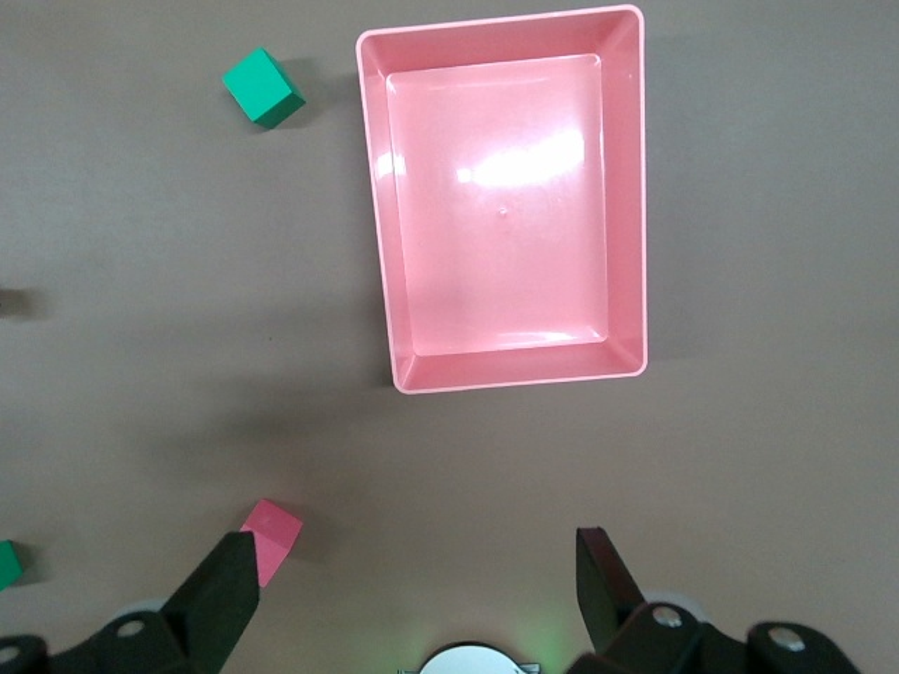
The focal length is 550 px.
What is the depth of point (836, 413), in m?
0.614
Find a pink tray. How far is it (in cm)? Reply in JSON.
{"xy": [503, 122], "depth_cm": 55.1}
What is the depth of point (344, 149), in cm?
56.3
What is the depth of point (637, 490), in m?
0.643
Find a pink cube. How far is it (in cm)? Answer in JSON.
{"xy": [276, 527], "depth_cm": 63.4}
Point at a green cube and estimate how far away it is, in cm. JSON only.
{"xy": [257, 83], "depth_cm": 50.5}
